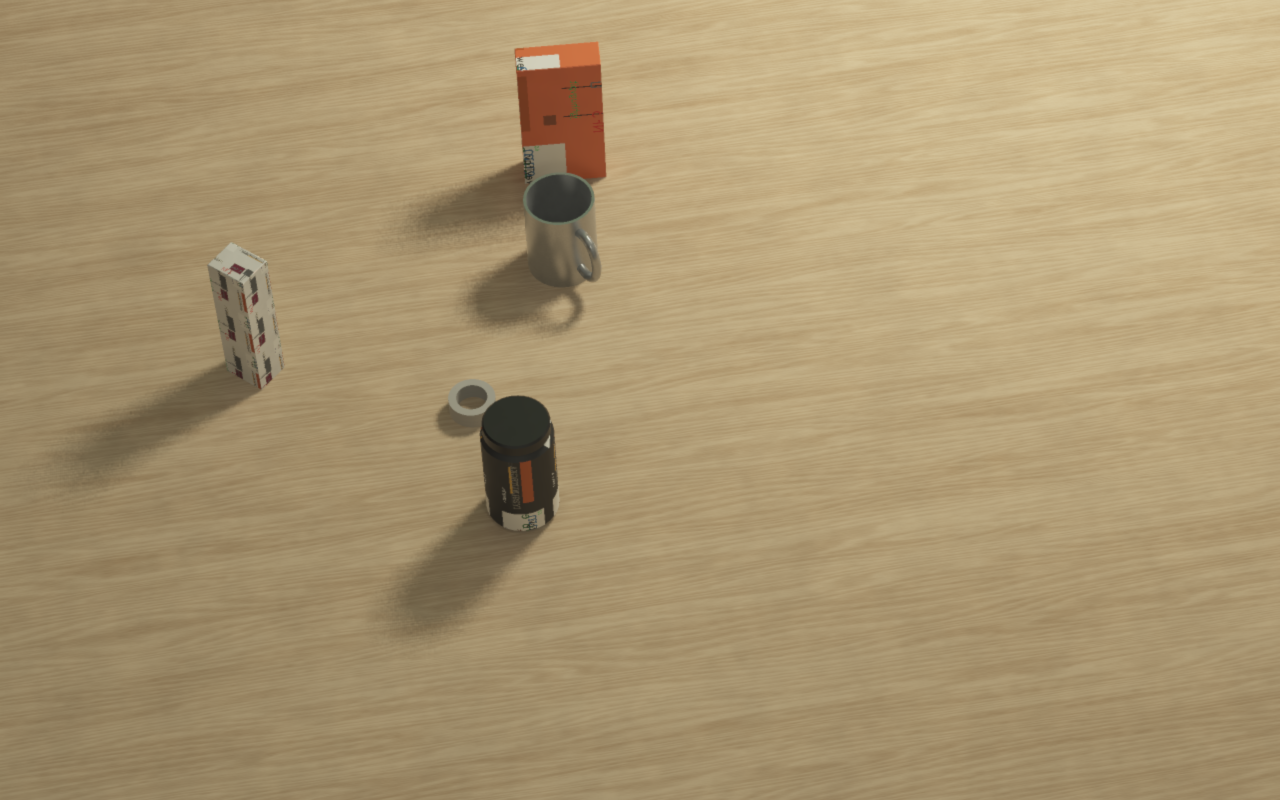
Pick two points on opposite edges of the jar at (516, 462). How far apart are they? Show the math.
Physical size: about 7.2 cm
Edge pixels: (483, 465), (556, 460)
Apparent size = sqrt((556 - 483)^2 + (465 - 460)^2) = 73 px
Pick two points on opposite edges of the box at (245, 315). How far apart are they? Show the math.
Physical size: about 5.9 cm
Edge pixels: (218, 321), (274, 310)
Apparent size = sqrt((274 - 218)^2 + (321 - 310)^2) = 57 px
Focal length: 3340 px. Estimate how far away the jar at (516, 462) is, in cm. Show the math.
Depth = focal length * physical size / apparent size = 3340 * 7.2 / 73 = 329.4 cm
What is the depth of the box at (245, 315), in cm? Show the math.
Depth = focal length * physical size / apparent size = 3340 * 5.9 / 57 = 345.7 cm
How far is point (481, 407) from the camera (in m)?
3.388
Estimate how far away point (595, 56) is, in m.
3.488
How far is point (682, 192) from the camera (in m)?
3.595
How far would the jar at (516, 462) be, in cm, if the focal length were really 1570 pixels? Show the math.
Depth = focal length * physical size / apparent size = 1570 * 7.2 / 73 = 154.8 cm
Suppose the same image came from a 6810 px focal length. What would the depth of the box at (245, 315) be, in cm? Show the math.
Depth = focal length * physical size / apparent size = 6810 * 5.9 / 57 = 704.9 cm
